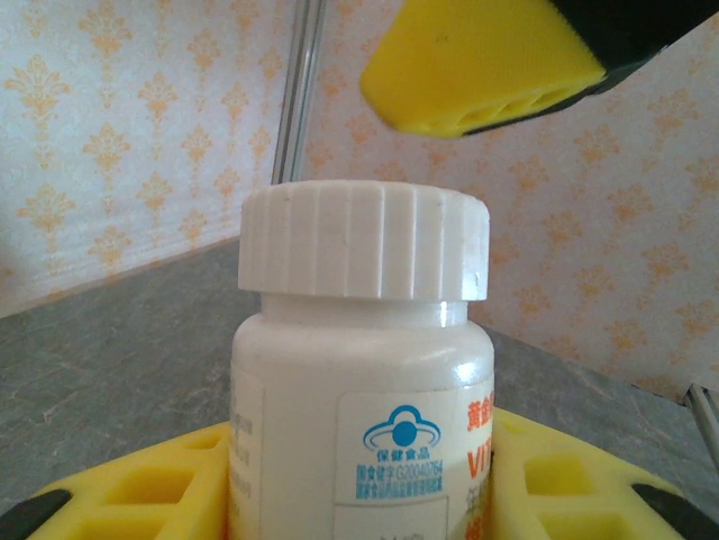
1. position of the label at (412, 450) wrt camera, x forward, y left, z up, units centimeters?
(5.5, -0.7, -2.2)
2. Could you estimate the x, y, z coordinates of the white bottle relative to the camera? I'd like them in centimeters, and the axes are x forward, y left, z up.
(5.4, -0.1, -1.2)
